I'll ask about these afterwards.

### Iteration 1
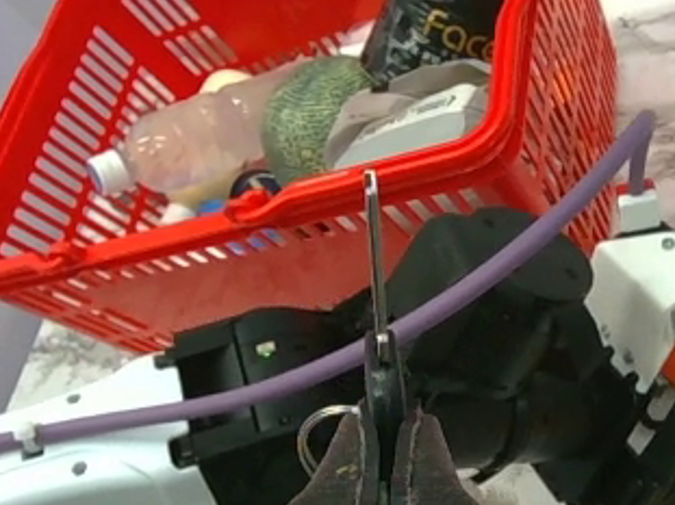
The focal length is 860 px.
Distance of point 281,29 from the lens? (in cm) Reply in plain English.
Maybe 75.8 cm.

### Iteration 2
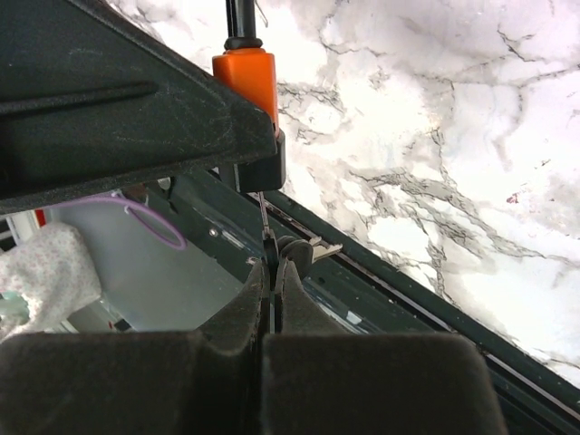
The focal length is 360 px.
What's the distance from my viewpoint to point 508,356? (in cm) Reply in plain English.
30.0 cm from the camera.
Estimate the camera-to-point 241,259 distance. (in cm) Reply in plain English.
Looks like 45.4 cm.
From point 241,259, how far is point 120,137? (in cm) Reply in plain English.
My estimate is 36.8 cm.

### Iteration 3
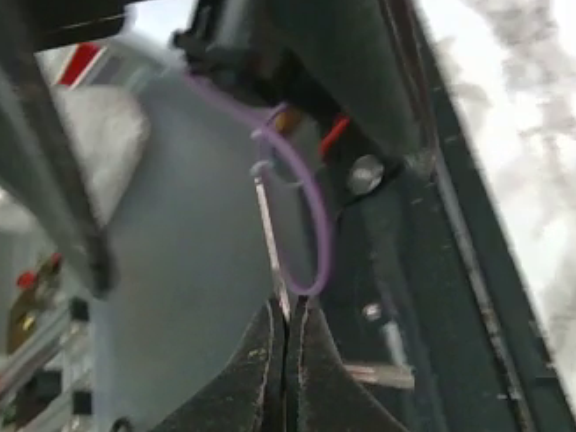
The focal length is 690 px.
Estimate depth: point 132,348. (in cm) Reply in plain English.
I'd estimate 73.9 cm.
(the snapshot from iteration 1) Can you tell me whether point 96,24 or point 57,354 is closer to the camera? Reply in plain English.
Point 96,24, I think.

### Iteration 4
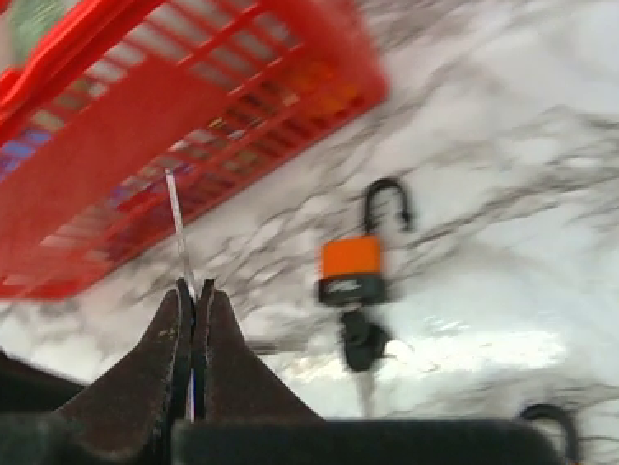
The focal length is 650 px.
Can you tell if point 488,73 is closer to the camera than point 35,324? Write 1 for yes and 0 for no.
1
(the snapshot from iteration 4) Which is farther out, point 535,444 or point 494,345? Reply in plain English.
Looks like point 494,345.
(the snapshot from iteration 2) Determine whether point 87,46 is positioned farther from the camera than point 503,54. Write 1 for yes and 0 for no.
0
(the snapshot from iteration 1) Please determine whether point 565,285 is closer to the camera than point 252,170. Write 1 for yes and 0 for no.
1
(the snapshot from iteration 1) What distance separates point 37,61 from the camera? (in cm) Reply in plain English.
72.2 cm from the camera.
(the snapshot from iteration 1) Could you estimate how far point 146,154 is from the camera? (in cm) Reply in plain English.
Point 146,154 sits about 67.2 cm away.
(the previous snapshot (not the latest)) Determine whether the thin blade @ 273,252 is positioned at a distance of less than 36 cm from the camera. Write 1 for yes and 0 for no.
0
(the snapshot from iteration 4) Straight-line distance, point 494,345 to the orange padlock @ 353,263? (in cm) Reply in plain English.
9.8 cm
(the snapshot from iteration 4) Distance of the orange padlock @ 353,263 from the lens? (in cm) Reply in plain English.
About 42.8 cm.
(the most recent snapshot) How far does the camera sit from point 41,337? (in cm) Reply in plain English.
I'd estimate 62.2 cm.
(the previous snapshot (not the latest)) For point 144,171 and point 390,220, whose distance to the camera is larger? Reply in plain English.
Point 144,171, it's more distant.
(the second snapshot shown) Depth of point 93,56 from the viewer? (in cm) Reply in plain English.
About 8.7 cm from the camera.
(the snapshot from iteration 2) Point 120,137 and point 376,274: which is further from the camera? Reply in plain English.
Point 376,274.
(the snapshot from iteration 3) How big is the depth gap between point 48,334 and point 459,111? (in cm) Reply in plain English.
Point 48,334 is farther by 40.7 cm.
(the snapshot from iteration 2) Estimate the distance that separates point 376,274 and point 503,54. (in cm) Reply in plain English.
Best guess: 20.8 cm.
